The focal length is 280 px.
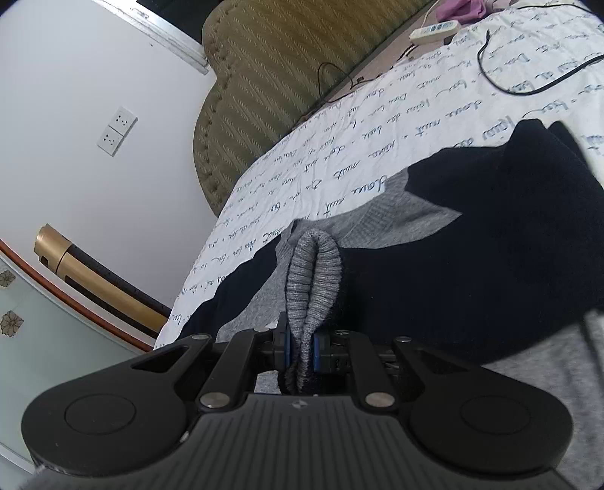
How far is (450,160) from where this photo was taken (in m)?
0.21

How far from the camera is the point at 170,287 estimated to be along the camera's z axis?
3.572 ft

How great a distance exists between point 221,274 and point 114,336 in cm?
96.7

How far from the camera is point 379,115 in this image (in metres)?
0.40

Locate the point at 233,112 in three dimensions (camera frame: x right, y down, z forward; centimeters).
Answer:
(-22.6, -48.6, 87.5)

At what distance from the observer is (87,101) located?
72.3 cm

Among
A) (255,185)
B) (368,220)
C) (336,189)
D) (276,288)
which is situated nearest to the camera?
(368,220)

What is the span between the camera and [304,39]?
819 mm

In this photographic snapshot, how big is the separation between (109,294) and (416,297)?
0.97 metres

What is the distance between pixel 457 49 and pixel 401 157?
29.2 cm

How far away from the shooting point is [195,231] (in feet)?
3.41

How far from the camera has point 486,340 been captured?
0.12 metres

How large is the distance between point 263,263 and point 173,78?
0.88 metres

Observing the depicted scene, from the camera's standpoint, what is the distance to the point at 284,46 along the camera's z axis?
815 millimetres

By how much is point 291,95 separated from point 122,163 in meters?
0.68

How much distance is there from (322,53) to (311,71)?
0.296 ft

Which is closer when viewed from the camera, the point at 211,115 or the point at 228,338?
the point at 228,338

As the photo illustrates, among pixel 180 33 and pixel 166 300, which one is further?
pixel 166 300

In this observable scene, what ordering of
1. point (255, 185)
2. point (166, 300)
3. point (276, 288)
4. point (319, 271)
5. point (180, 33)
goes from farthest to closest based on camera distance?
1. point (166, 300)
2. point (180, 33)
3. point (255, 185)
4. point (276, 288)
5. point (319, 271)

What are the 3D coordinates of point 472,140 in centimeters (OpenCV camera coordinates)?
(16.7, -10.8, 21.7)

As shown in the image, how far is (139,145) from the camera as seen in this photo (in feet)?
2.83

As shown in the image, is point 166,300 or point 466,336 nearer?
point 466,336

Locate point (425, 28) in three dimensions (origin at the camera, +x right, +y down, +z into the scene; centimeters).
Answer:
(37.3, -65.7, 56.3)
